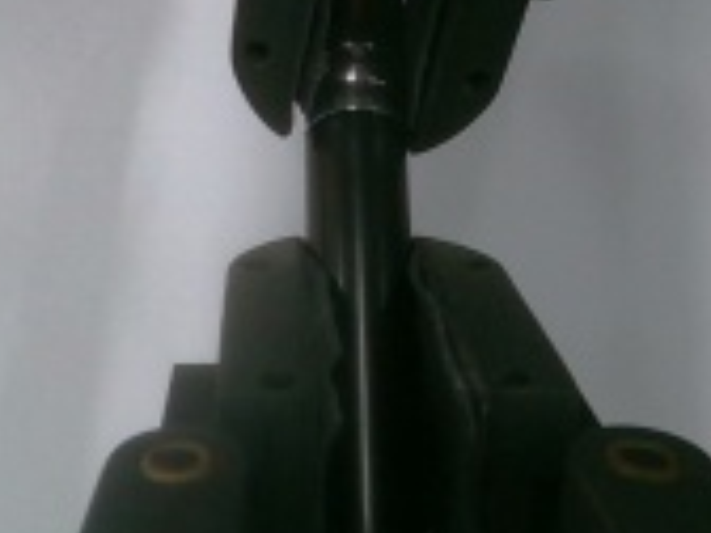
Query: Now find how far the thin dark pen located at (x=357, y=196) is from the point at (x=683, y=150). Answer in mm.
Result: 121 millimeters
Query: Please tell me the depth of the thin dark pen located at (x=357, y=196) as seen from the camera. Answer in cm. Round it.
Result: 9 centimeters
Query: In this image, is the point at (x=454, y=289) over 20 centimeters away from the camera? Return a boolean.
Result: False
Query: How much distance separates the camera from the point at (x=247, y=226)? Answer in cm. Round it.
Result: 17 centimeters
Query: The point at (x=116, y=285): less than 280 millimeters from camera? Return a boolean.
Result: True
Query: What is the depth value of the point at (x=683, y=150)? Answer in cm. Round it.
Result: 19 centimeters
